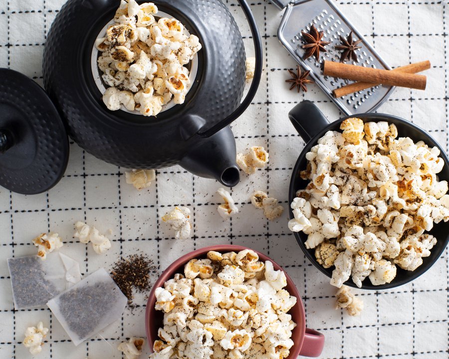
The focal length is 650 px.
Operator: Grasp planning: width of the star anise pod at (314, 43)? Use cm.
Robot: 2.9 cm
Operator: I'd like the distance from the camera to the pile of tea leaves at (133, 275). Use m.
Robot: 0.524 m
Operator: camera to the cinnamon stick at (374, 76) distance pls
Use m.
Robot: 0.520 m
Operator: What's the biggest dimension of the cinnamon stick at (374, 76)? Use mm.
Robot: 82 mm
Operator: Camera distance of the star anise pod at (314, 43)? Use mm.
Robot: 522 mm
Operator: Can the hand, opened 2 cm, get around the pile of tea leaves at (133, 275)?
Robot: Nope
